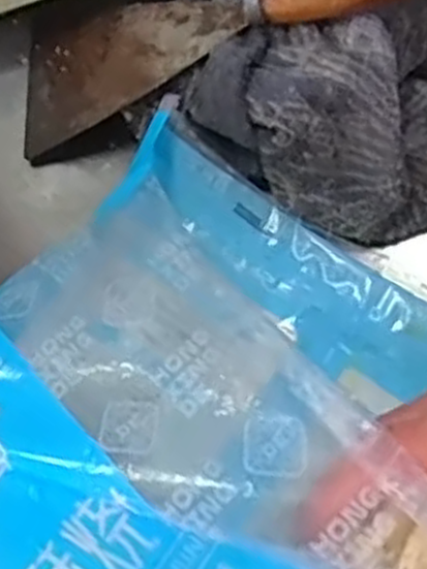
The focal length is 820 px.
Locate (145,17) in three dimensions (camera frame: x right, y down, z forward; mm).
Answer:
(-35, -141, 415)

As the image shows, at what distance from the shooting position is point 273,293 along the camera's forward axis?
398 millimetres

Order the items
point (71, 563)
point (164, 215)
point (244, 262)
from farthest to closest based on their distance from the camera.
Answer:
point (244, 262), point (164, 215), point (71, 563)

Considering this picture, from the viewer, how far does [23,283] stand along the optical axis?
344 mm

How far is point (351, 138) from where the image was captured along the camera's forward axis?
1.258ft

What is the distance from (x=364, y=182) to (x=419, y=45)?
75 mm

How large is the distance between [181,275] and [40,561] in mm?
114

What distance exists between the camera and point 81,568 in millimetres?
300

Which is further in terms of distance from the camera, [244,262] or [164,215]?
[244,262]

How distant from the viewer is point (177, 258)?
337 mm

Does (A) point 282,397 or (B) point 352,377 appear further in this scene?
(B) point 352,377

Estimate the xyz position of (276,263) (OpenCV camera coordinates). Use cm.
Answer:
(2.9, -1.1, 40.0)

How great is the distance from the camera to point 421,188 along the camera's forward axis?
1.313 feet

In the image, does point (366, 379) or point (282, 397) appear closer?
point (282, 397)

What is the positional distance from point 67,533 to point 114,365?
0.06 metres

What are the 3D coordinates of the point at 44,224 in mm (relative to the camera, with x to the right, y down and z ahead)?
(-85, -30, 408)

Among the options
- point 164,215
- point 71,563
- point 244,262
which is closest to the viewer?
point 71,563

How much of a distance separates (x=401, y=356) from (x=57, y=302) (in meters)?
0.16

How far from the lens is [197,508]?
0.29 m

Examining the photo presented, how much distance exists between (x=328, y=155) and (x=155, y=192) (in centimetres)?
8.3

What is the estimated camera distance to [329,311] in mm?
395

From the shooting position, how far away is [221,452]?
0.29 meters

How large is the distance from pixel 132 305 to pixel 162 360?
26mm
